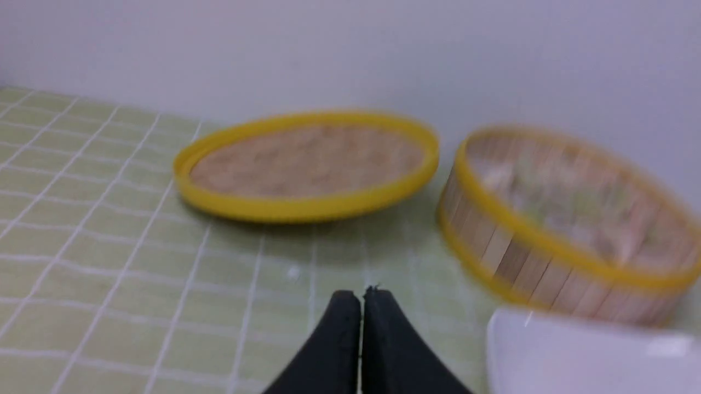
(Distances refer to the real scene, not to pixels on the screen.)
Input: I'm wondering how far point (204, 275) is from point (278, 228).
Output: 9.5cm
Input: I'm wondering how far point (570, 250) is from point (371, 166).
Output: 21.1cm
Input: I'm wondering how far point (115, 47) is from point (588, 24).
Output: 54.5cm
Input: distance camera point (278, 228)
Output: 46.7cm
Input: 90cm — is point (588, 24) closer than that to the camera? Write 1 for yes and 0 for no.
Output: 1
Input: Okay, how far behind point (667, 335) does point (115, 47) sit?
Output: 13.3cm
Input: What's the z-distance of point (570, 250) from the camera?
Output: 41.8cm
Input: What distance is point (371, 166) from the camera at?
Output: 52.4cm
